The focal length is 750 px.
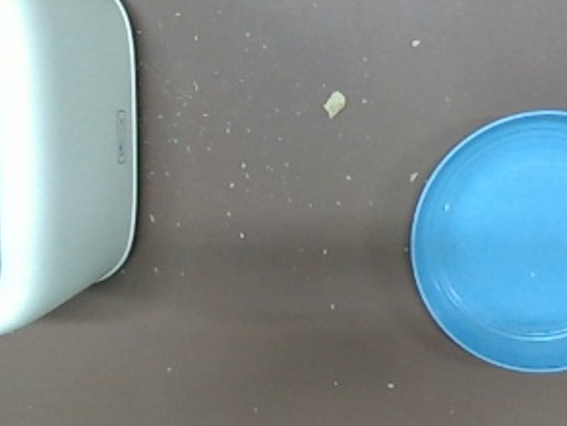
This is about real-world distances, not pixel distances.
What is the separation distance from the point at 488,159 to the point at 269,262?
18.5cm

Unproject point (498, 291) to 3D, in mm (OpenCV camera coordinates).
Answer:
(165, 60, 563)

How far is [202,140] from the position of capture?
0.581 metres

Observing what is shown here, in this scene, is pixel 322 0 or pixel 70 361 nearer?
pixel 322 0

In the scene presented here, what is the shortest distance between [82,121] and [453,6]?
27.0cm

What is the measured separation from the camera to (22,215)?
0.442 meters

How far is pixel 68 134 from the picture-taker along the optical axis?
1.523ft

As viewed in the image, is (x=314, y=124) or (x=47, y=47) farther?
(x=314, y=124)

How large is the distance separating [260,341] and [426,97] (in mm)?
230

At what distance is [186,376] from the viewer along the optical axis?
0.619m

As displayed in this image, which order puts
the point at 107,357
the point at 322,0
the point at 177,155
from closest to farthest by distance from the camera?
the point at 322,0, the point at 177,155, the point at 107,357

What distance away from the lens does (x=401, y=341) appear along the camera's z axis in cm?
58.9

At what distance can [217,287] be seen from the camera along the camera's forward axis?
60.1 centimetres

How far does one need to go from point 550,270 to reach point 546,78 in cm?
14.6

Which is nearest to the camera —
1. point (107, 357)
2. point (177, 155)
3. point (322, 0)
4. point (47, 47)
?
point (47, 47)

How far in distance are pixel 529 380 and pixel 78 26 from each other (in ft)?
1.366

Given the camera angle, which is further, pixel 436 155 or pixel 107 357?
pixel 107 357

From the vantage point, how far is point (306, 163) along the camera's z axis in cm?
57.3

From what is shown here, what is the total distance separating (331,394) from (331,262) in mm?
107

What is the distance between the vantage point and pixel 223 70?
1.866 feet

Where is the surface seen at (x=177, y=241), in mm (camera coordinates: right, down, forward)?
(-80, 21, 599)

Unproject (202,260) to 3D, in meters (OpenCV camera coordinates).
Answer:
(-0.061, 0.036, 0.599)

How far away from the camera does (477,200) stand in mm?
552
